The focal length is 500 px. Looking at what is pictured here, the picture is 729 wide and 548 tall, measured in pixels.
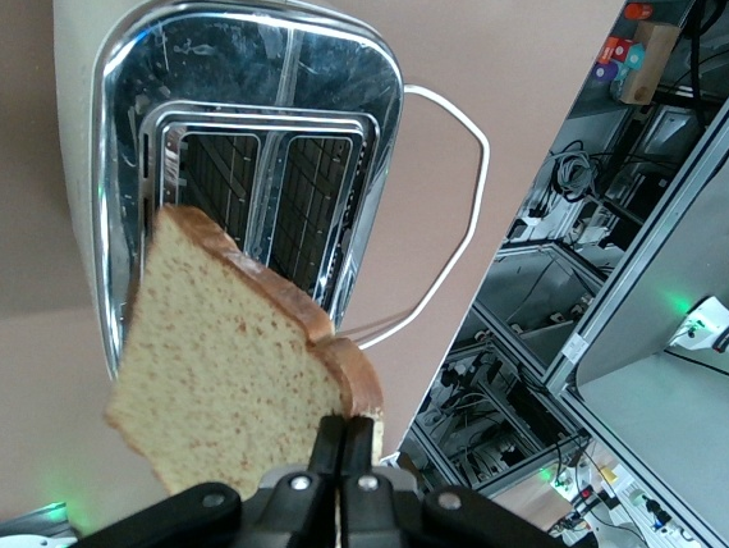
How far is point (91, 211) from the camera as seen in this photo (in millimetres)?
232

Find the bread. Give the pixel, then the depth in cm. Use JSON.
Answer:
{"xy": [227, 366], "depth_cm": 19.3}

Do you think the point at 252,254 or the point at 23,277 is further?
the point at 23,277

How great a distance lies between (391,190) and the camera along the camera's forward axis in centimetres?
55.4

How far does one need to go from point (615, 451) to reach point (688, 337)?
59.9 centimetres

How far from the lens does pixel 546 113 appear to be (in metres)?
0.605

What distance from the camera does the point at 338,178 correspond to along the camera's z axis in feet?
0.921

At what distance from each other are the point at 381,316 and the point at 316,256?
1.267 ft

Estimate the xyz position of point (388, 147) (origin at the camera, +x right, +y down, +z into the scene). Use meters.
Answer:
(0.013, -0.071, 0.276)

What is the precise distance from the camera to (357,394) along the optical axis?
6.06 inches

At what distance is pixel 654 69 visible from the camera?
5.064ft

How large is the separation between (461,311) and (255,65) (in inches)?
25.21

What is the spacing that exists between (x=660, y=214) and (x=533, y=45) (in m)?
0.760

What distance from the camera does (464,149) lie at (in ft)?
1.872

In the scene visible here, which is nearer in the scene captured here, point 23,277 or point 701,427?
point 23,277

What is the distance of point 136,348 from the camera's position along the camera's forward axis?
22.9cm

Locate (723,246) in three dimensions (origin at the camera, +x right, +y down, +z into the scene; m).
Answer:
(1.006, -0.077, 1.339)

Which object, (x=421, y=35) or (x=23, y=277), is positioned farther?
(x=421, y=35)
